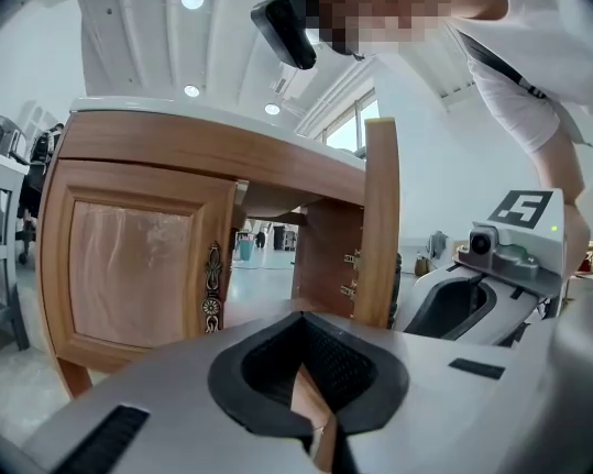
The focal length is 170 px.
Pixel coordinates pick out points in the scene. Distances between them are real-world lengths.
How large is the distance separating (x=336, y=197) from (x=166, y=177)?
0.255 meters

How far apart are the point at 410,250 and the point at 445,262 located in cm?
59.7

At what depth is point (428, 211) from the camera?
7.258 ft

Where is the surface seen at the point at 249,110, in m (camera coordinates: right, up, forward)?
(-2.225, 5.794, 6.330)

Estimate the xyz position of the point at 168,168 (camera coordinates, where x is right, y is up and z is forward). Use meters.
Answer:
(-0.165, 0.086, 0.174)

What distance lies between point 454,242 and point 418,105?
265.4 cm

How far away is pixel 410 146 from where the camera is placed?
2469 millimetres

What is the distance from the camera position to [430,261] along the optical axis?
6.589 ft

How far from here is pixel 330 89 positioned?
4.108 metres

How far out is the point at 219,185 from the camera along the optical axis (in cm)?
20.0

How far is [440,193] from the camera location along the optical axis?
202.6cm

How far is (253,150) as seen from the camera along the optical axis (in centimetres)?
21.5

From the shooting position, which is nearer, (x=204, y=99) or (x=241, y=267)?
(x=241, y=267)

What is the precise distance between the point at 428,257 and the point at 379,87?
4.243 m

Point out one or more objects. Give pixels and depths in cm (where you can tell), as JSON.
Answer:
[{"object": "countertop", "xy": [224, 118], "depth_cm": 19.7}, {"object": "door", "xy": [382, 218]}]

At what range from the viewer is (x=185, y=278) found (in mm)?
192

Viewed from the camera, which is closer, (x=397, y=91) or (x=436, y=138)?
(x=436, y=138)

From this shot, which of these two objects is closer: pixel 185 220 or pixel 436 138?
pixel 185 220
